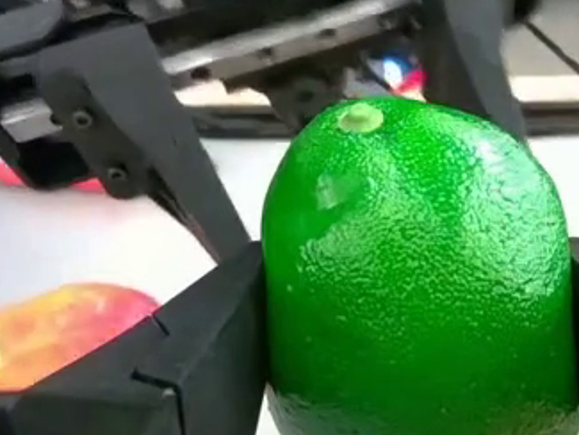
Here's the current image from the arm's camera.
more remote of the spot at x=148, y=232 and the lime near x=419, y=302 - The spot at x=148, y=232.
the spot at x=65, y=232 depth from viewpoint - 19in.
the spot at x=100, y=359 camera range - 3in.
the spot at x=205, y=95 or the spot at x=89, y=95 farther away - The spot at x=205, y=95.
